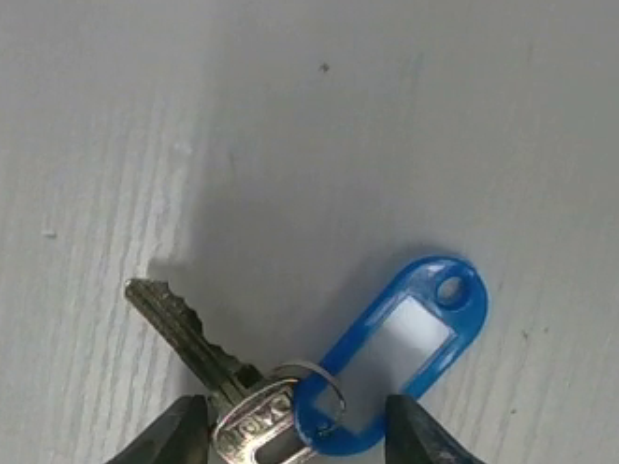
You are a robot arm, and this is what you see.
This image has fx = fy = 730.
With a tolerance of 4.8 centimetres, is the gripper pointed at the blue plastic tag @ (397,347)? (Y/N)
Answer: Y
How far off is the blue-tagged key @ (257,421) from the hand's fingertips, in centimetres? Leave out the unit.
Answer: 0.8
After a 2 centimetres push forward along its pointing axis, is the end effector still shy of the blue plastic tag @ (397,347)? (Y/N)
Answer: N
